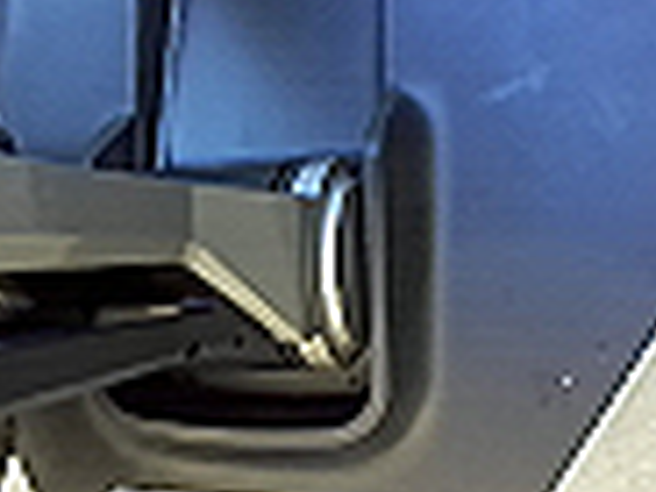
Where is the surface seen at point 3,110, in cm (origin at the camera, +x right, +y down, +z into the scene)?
(-25.9, -10.9, 54.4)

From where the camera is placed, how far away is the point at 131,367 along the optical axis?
0.241m

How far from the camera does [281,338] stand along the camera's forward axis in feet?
1.037

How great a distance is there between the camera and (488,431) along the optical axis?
366 millimetres

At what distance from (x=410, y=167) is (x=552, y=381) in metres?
0.150

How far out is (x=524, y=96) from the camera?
1.250 feet

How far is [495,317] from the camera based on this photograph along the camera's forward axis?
1.206 feet

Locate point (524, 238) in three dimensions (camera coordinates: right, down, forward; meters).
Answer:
(0.114, -0.004, 0.368)

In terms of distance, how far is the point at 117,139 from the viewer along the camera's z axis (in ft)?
1.622

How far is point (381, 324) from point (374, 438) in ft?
0.247

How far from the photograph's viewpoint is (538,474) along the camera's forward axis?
0.357 m

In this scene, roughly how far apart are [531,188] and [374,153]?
3.71 inches

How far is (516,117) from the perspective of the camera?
380 mm

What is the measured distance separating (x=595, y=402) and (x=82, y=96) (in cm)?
42.9

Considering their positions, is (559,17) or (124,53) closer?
(559,17)

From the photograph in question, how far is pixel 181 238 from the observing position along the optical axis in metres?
0.257

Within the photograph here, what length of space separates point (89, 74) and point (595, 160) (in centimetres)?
38.0

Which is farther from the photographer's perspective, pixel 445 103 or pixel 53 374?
pixel 445 103

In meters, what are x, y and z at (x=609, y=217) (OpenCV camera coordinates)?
(0.159, -0.016, 0.354)

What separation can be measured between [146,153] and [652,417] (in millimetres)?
531

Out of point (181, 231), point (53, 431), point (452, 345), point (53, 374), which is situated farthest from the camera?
point (53, 431)

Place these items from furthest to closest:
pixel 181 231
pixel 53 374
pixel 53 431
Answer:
1. pixel 53 431
2. pixel 181 231
3. pixel 53 374

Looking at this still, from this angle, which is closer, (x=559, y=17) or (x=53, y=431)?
(x=559, y=17)
